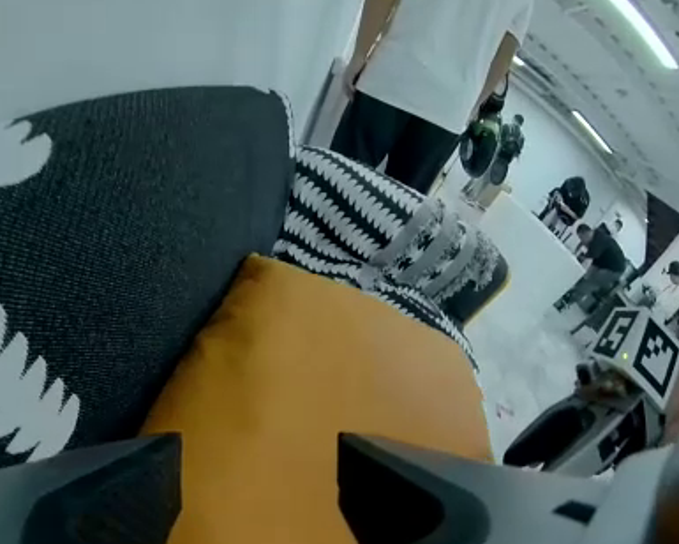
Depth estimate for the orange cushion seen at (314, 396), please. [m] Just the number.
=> 0.200
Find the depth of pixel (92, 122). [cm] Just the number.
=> 9.4
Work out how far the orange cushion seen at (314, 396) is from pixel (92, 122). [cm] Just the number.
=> 23.9
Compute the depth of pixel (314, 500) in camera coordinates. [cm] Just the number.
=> 13.6
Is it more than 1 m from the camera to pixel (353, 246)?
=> nope
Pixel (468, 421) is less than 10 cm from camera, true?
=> nope
